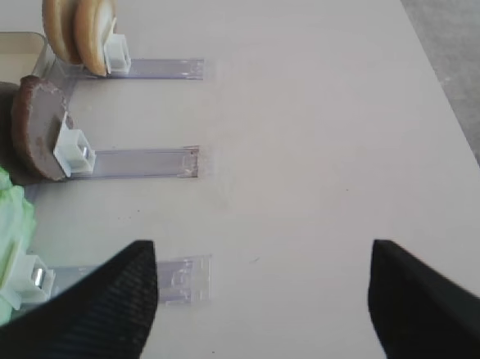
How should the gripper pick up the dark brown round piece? Grip it by the white block attached to its side and pull it gently along its clear strip.
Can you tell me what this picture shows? A white table seen from above, with toy-like burger pieces such as buns, a brown patty and a green leafy piece on the left, each with a white block by a clear strip, and two dark gripper fingers at the bottom.
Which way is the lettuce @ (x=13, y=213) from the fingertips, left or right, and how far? left by 0.157 m
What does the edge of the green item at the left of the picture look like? Wavy and ruffled
